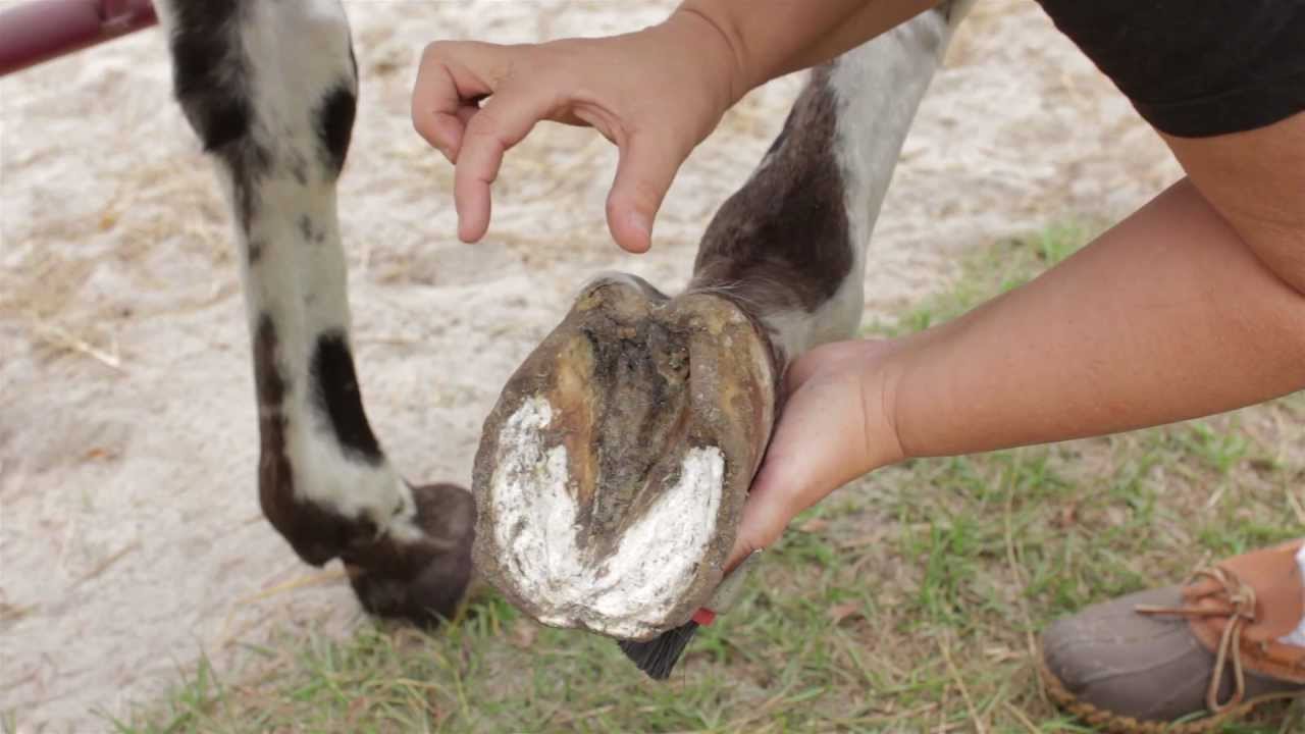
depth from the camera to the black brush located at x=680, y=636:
0.922m
